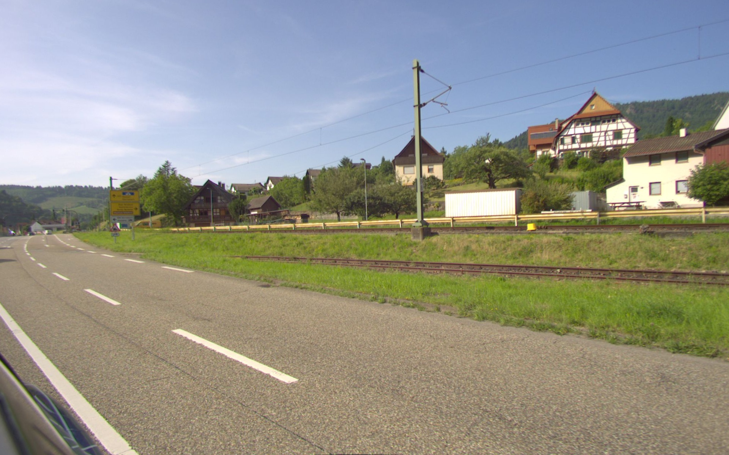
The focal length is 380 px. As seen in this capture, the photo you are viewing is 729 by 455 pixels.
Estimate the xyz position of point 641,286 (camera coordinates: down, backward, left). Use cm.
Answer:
(122, -795, -594)

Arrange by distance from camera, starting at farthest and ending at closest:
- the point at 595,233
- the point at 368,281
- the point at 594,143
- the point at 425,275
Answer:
the point at 594,143 → the point at 595,233 → the point at 425,275 → the point at 368,281

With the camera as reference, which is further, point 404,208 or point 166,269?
point 404,208

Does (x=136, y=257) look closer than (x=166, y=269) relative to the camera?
No

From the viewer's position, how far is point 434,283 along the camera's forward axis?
366 inches

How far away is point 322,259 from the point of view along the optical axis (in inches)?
669

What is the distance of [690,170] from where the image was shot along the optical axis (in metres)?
33.7

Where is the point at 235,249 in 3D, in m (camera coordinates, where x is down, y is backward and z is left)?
(1.37, -22.76, 7.41)

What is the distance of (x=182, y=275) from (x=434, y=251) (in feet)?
31.0

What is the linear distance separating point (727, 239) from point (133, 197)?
3937 centimetres

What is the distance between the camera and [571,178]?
1981 inches

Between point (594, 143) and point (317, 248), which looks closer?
point (317, 248)

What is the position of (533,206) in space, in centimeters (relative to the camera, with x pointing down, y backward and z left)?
(-146, -2802, -1294)

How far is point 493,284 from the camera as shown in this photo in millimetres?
9202

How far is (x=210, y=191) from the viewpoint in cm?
7521

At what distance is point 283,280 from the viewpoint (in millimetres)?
10629

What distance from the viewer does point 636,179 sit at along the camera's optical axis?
36.8 m

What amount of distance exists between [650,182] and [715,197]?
8.49 meters

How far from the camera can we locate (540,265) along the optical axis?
11781 mm

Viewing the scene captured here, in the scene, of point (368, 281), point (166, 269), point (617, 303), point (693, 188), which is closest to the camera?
point (617, 303)

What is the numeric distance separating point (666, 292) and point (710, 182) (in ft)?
95.2

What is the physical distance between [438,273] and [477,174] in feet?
126

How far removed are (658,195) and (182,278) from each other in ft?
135
